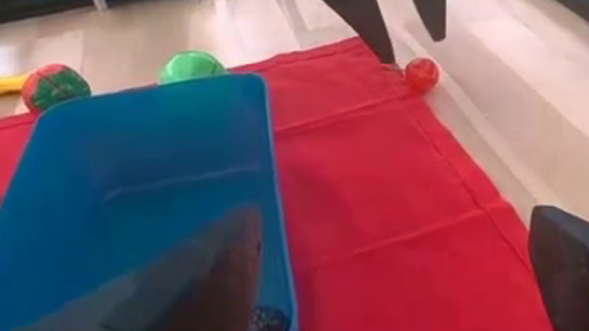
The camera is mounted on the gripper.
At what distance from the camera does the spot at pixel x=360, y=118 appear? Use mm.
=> It's roughly 376 millimetres from the lens.
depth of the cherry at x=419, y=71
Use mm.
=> Estimated at 381 millimetres.
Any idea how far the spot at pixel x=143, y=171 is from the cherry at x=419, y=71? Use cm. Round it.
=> approx 20 centimetres
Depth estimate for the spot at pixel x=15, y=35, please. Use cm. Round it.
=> Around 56 centimetres.
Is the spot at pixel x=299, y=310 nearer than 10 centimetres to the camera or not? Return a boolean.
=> False
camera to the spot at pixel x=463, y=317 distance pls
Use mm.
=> Close to 245 millimetres.
